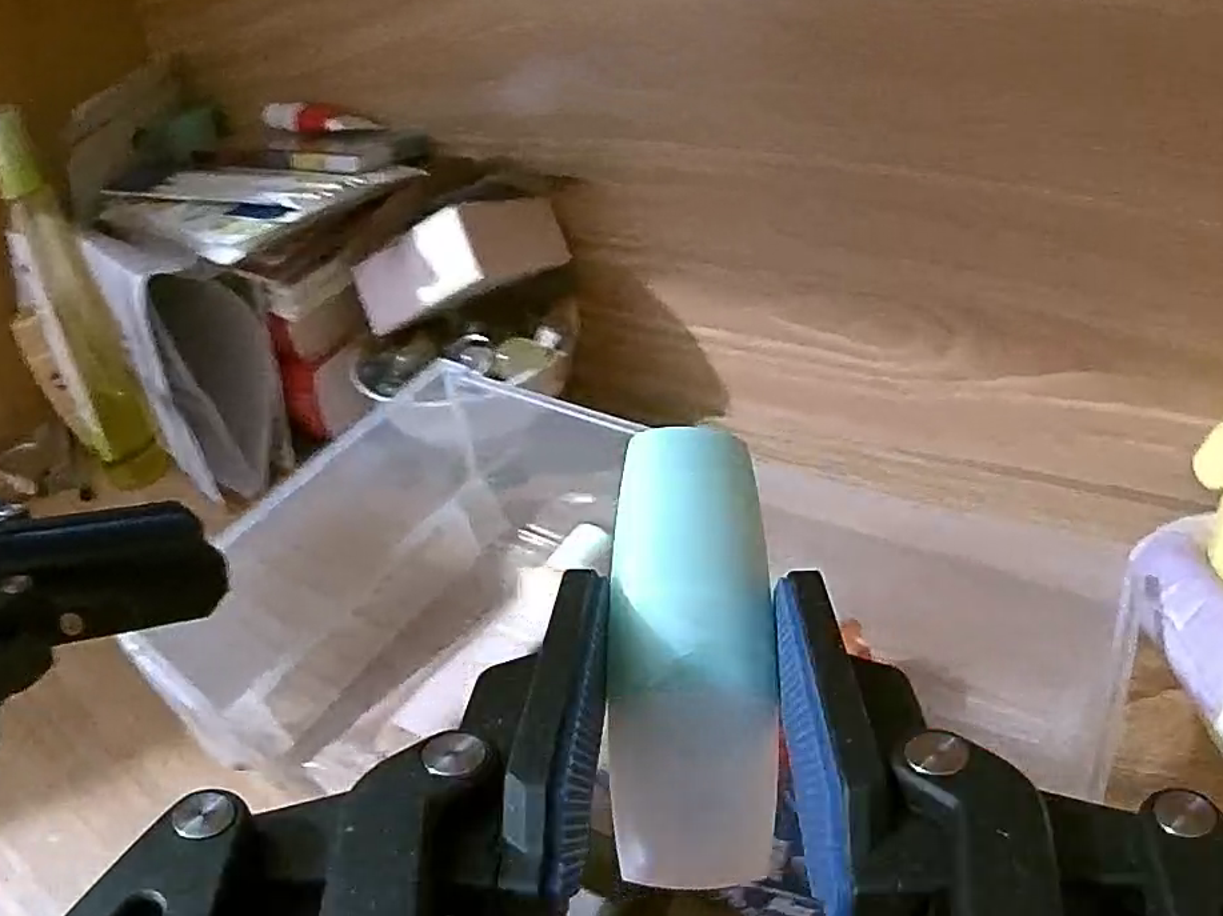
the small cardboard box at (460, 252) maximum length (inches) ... 3.8
